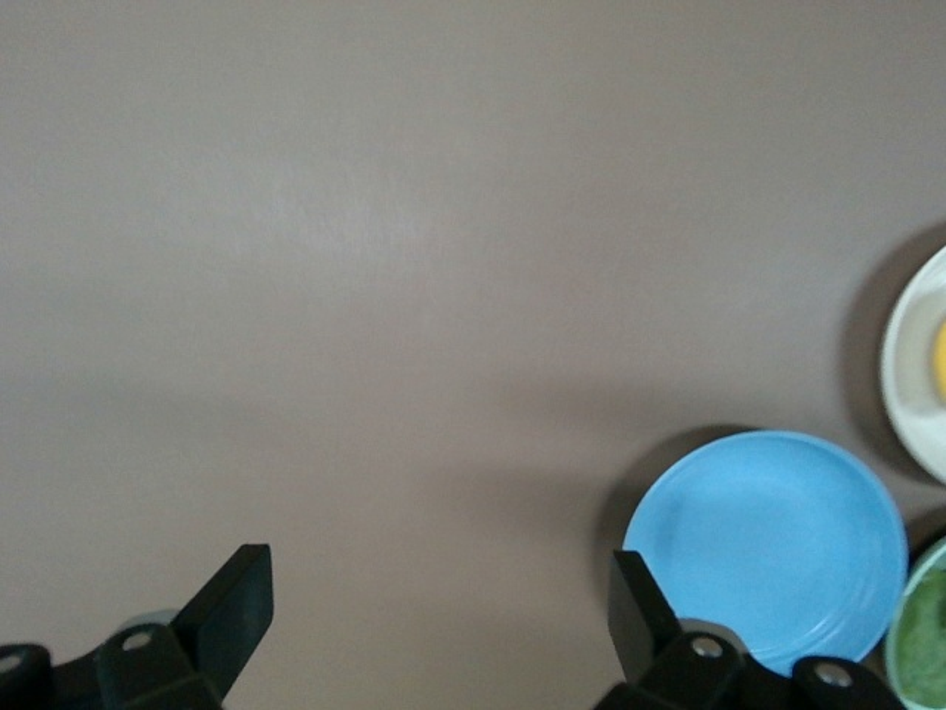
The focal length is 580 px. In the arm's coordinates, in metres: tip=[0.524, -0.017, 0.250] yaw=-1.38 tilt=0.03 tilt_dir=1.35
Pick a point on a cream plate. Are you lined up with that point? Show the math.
Cream plate: pixel (903, 370)
Spot straight below the gripper: (474, 420)
Gap right in the picture ≈ 0.299 m
Gap up in the picture ≈ 0.032 m
Picture right, in the arm's axes = (cos(yaw), sin(yaw)) = (cos(-1.38), sin(-1.38)) = (0.190, -0.982)
Picture up, in the arm's axes = (-sin(yaw), cos(yaw)) = (0.982, 0.190)
Move = gap right * picture right + gap up * picture up = 0.299 * (0.190, -0.982) + 0.032 * (0.982, 0.190) = (0.088, -0.288) m
New position = tip + move = (0.524, -0.017) + (0.088, -0.288) = (0.612, -0.305) m
Length of the move = sqrt(0.088^2 + (-0.288)^2) = 0.301 m
Lined up (within 0.02 m)? 0.301 >= 0.02, so no
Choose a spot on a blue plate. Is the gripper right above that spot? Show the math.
Blue plate: pixel (767, 540)
Spot straight below the gripper: (474, 420)
Gap right in the picture ≈ 0.213 m
Gap up in the picture ≈ -0.092 m
Picture right, in the arm's axes = (cos(yaw), sin(yaw)) = (cos(-1.38), sin(-1.38)) = (0.190, -0.982)
Picture up, in the arm's axes = (-sin(yaw), cos(yaw)) = (0.982, 0.190)
Move = gap right * picture right + gap up * picture up = 0.213 * (0.190, -0.982) + (-0.092) * (0.982, 0.190) = (-0.050, -0.227) m
New position = tip + move = (0.524, -0.017) + (-0.050, -0.227) = (0.474, -0.244) m
Length of the move = sqrt((-0.050)^2 + (-0.227)^2) = 0.232 m
Lined up (within 0.02 m)? 0.232 >= 0.02, so no
